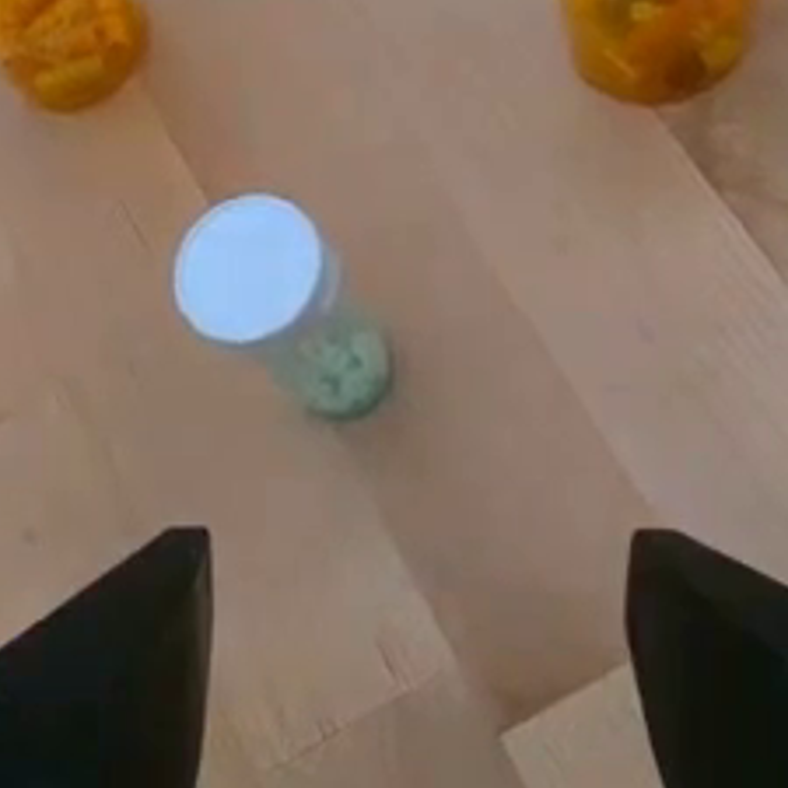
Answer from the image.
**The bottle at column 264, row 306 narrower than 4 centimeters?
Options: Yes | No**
Yes

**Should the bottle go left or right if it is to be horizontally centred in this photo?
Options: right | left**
right

